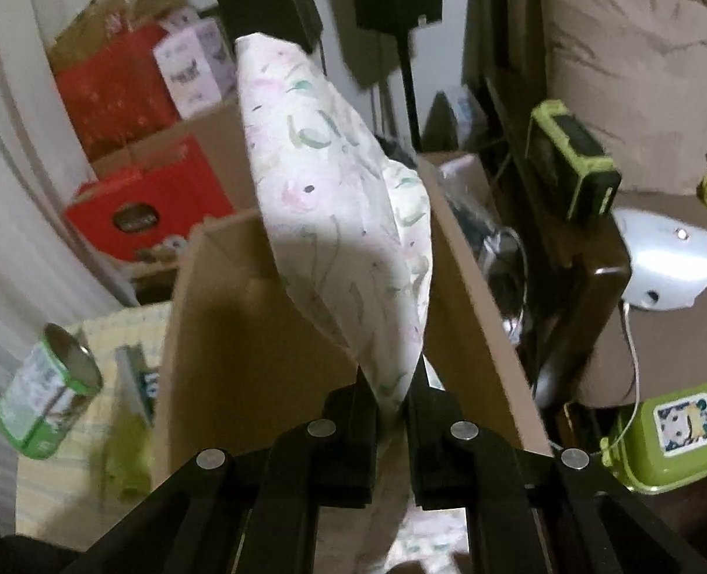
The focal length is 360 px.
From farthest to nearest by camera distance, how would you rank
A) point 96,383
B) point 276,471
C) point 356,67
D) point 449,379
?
point 356,67
point 96,383
point 449,379
point 276,471

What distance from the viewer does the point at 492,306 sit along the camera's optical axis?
21.4 cm

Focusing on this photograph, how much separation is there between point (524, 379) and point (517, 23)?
2.572 ft

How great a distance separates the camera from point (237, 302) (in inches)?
14.35

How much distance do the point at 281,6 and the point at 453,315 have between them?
0.582 m

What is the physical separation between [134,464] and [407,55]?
884mm

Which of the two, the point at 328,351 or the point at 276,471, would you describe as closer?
the point at 276,471

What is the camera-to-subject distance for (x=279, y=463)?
6.8 centimetres

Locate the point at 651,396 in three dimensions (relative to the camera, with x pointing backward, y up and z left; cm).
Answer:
(-40.4, -18.5, -46.1)

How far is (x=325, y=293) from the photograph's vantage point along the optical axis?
8.7cm

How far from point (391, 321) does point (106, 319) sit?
1.586ft

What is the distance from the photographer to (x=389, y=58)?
2.671 feet

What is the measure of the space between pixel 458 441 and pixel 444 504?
0.59 inches

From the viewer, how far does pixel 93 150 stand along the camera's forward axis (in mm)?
562

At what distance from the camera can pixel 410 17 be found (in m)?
0.577

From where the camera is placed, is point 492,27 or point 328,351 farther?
point 492,27

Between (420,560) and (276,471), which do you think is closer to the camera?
(276,471)

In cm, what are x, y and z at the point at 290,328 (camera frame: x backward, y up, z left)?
(-34.5, -4.1, 6.2)

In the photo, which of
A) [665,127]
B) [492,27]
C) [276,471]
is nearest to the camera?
[276,471]

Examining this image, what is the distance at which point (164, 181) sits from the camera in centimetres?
54.2

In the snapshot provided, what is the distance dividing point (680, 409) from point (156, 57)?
3.764ft

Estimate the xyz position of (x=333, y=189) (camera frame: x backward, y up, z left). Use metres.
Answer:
(-0.084, 0.023, 0.005)

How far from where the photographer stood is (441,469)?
0.226 feet
